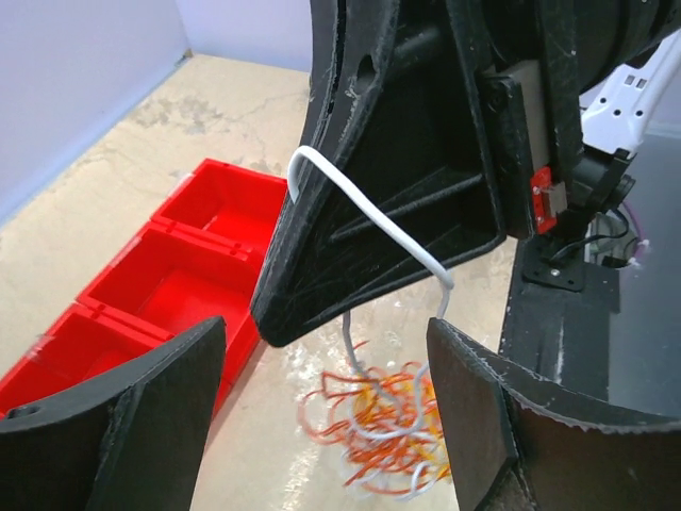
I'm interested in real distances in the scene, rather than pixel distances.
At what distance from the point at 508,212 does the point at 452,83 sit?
0.041m

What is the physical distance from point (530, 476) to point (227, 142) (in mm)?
711

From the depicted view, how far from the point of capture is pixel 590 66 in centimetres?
12.4

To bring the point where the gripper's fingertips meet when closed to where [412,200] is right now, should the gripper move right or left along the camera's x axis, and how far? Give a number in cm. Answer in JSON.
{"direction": "right", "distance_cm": 2.7}

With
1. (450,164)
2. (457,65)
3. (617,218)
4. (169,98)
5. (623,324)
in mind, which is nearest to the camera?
(457,65)

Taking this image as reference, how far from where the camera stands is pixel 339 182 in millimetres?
106

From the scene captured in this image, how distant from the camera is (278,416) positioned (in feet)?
1.404

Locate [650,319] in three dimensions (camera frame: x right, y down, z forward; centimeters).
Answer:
(34.9, 7.0, 47.1)

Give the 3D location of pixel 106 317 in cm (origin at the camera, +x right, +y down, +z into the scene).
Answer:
(-24.2, 5.9, 41.4)

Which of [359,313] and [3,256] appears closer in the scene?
[359,313]

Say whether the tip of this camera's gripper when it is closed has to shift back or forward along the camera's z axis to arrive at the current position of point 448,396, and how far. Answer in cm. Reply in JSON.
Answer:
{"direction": "back", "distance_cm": 3.1}

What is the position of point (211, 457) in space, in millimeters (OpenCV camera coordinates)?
(-134, 196, 407)

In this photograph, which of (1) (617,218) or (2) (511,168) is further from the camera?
(1) (617,218)

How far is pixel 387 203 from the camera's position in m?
0.124

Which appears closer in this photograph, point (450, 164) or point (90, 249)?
point (450, 164)

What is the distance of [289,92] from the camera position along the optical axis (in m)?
0.781

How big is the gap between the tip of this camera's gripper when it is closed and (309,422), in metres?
0.312

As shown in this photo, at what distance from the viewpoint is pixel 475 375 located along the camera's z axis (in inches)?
3.71

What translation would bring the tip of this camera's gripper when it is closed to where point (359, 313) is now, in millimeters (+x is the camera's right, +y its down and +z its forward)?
(22, 41, 349)

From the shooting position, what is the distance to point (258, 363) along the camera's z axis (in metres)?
0.463

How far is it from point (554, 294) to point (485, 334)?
0.103 meters

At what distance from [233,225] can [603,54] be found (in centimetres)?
51.7

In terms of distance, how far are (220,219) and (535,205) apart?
0.528m

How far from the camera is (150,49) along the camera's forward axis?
31.90 inches

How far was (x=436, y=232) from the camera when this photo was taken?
0.444ft

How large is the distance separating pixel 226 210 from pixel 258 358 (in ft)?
0.771

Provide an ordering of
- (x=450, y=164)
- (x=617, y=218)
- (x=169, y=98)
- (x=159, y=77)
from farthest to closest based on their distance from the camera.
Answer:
(x=159, y=77)
(x=169, y=98)
(x=617, y=218)
(x=450, y=164)
